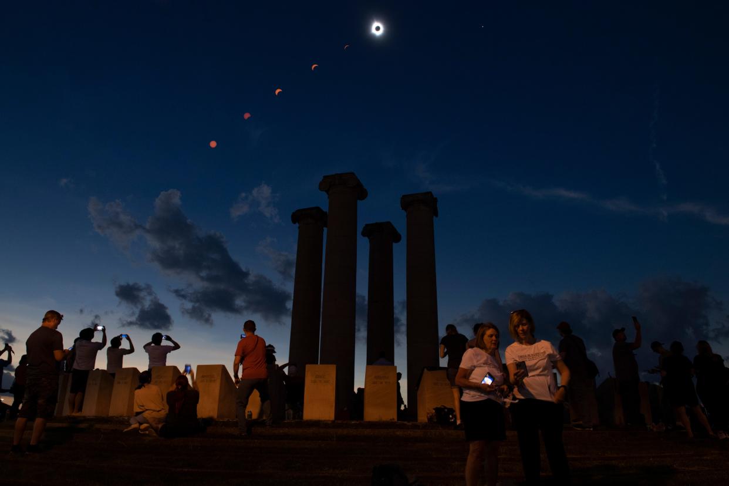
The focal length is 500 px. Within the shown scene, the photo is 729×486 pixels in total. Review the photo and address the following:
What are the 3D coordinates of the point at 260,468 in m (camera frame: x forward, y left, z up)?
(7.93, 1.64, -3.57)

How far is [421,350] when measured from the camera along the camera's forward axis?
78.4ft

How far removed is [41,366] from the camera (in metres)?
8.41

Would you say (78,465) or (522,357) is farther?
(78,465)

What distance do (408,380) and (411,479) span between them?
19157mm

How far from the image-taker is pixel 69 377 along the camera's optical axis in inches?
631

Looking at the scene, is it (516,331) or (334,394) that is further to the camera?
(334,394)

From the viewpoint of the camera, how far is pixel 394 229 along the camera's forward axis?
34031 millimetres

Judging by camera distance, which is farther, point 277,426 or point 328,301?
point 328,301

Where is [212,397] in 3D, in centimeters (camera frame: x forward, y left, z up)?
(1320, 399, -406)

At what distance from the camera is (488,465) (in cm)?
505

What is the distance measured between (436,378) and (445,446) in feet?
12.8

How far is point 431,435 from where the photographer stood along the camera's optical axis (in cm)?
1023

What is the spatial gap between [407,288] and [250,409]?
12.1 m

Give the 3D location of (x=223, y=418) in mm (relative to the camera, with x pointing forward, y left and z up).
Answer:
(13211, 3702, -4614)

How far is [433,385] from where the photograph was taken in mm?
13078

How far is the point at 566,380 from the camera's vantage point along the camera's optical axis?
483 cm

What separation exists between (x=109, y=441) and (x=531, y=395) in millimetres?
9431

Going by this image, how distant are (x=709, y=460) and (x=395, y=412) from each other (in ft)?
22.9

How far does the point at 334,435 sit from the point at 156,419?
3913 millimetres

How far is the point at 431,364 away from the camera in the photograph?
78.1 ft

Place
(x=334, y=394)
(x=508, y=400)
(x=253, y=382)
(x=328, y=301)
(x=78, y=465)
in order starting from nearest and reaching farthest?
(x=508, y=400)
(x=78, y=465)
(x=253, y=382)
(x=334, y=394)
(x=328, y=301)

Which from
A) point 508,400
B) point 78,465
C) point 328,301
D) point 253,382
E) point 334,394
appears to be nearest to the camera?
point 508,400
